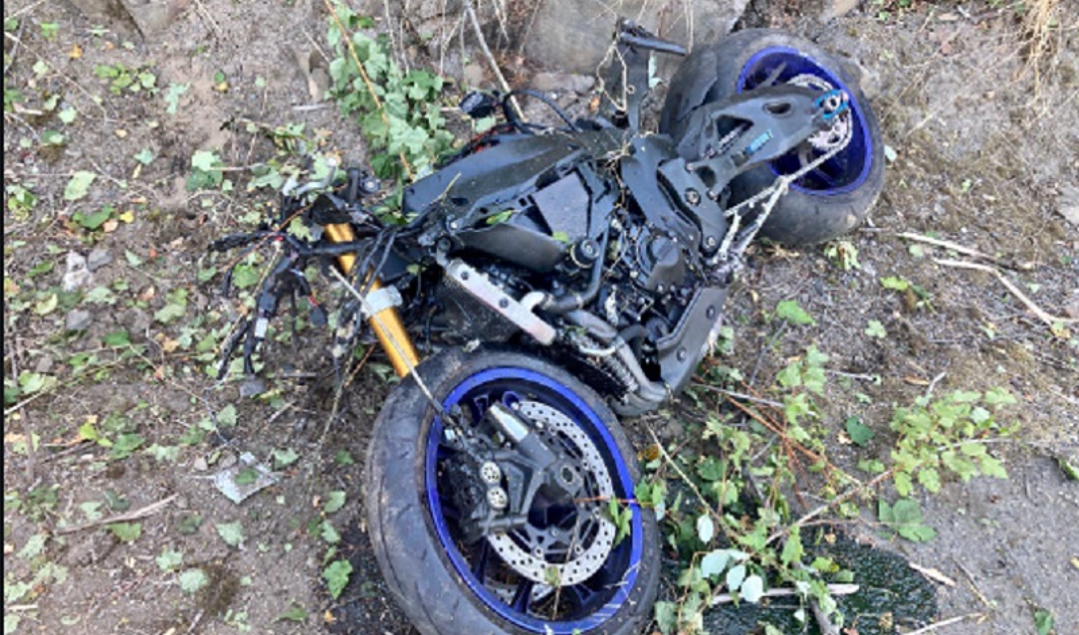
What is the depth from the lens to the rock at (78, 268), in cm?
386.5
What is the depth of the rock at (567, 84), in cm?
479.7
